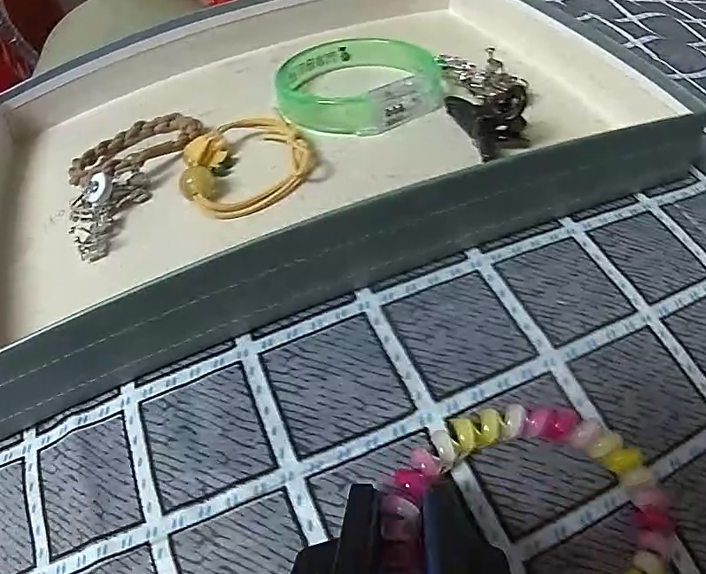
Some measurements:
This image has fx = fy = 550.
Comparing the spot at <337, 84> with the spot at <546, 415>, the object at greater depth is the spot at <337, 84>.
Between the spot at <442, 348> and the spot at <229, 545>, the one that comes first in depth is the spot at <229, 545>.
Looking through the camera, the spot at <551, 109> is about 0.235 m away.
Comparing how far the spot at <530, 492> and the spot at <150, 30> are from the camera, the nearer is the spot at <530, 492>.
The straight-line distance between the spot at <546, 415> and the spot at <442, 348> is 0.036 m.
